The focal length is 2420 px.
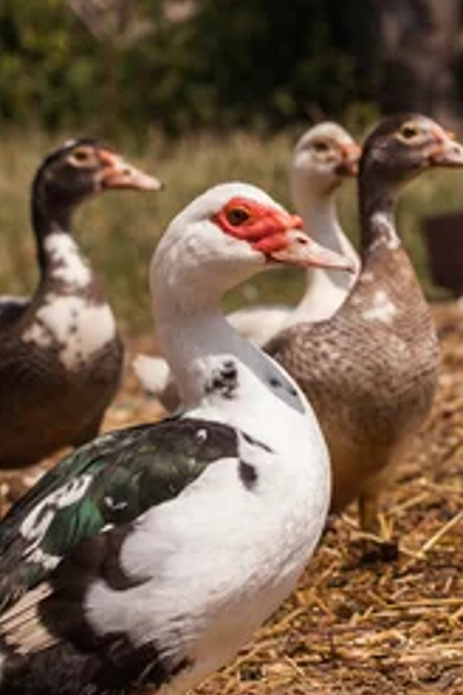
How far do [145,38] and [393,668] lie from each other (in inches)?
392

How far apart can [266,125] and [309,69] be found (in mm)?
414

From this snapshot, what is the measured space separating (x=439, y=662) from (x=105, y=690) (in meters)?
0.95

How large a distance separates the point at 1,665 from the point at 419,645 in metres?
1.14

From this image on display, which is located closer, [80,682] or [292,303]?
[80,682]

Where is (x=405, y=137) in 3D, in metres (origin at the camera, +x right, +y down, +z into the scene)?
(0.42, -0.51, 5.85)

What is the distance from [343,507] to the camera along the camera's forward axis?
225 inches

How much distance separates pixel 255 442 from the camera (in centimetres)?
408

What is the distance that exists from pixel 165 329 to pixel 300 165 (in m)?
2.21

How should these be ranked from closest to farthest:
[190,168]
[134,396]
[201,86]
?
1. [134,396]
2. [190,168]
3. [201,86]

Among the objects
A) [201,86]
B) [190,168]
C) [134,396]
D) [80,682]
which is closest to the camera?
[80,682]

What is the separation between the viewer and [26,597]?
4.05 metres

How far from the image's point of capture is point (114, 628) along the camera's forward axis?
13.0 feet

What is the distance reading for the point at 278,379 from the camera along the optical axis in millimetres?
4265

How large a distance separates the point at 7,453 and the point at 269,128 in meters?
7.48

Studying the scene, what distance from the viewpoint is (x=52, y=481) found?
423 cm

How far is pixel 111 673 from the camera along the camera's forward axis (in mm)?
3989

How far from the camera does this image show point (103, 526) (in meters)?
4.04

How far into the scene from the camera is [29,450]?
6.43 metres

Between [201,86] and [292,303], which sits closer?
[292,303]

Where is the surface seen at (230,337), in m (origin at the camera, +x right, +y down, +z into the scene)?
(0.00, -0.02, 4.26)

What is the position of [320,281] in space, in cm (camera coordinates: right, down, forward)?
(22, -17, 608)

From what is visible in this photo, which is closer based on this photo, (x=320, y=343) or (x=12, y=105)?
(x=320, y=343)
